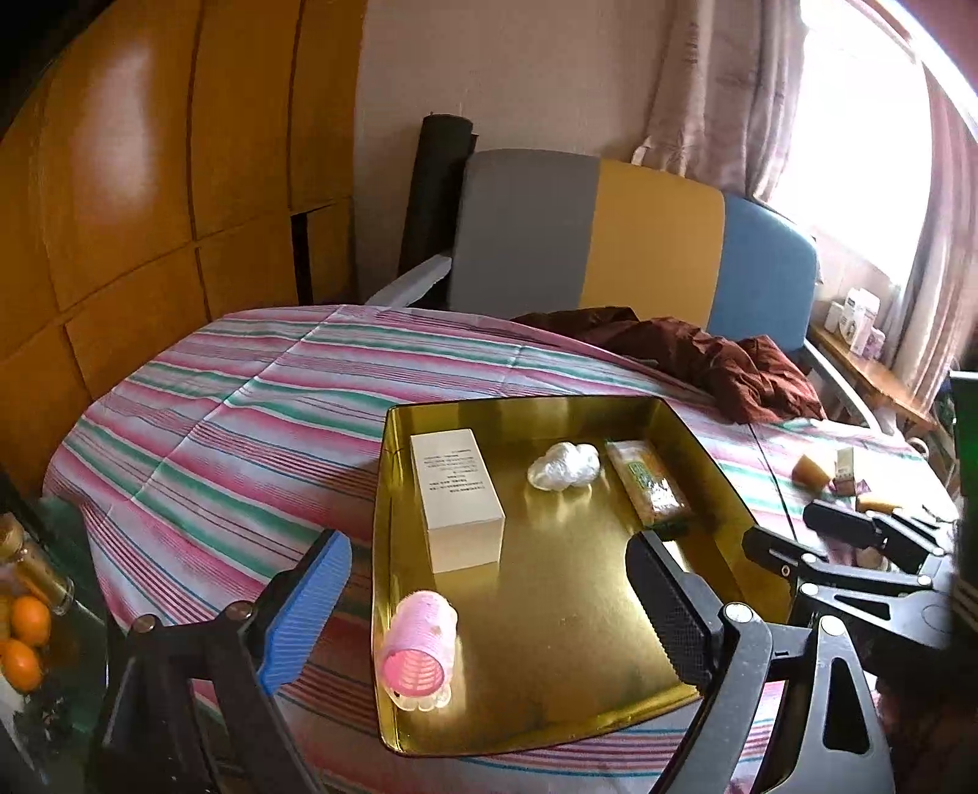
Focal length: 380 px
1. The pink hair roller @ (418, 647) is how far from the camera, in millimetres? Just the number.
149
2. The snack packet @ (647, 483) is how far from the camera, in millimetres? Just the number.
305
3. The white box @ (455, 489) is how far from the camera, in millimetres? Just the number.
252
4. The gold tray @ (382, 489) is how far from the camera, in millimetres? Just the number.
263
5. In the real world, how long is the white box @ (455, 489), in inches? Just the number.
4.3
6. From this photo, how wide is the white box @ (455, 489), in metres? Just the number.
0.050
